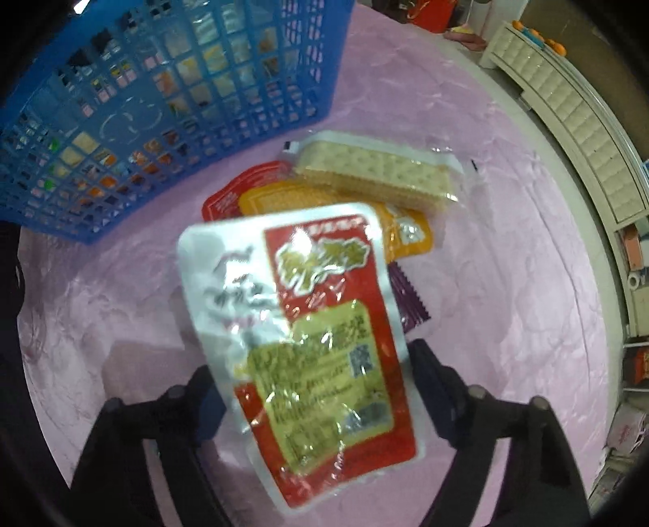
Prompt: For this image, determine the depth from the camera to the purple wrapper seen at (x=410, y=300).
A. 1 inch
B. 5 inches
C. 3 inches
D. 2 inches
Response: B

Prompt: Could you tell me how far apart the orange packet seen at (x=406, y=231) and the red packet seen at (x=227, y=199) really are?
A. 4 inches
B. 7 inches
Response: A

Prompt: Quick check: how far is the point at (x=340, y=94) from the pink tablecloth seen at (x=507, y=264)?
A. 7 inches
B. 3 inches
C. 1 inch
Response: A

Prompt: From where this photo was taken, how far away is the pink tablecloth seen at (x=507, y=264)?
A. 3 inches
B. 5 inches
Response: B

